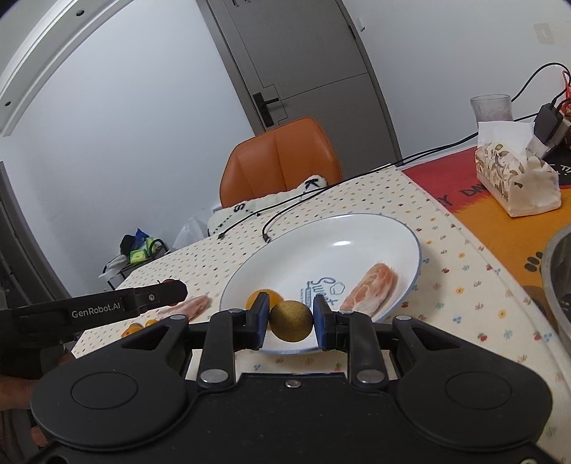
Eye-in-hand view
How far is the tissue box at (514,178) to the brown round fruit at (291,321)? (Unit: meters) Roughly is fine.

0.29 m

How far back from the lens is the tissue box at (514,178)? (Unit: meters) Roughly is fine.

0.22 m

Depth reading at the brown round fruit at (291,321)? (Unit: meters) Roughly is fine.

0.12 m

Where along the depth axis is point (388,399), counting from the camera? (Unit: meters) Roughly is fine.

0.05 m

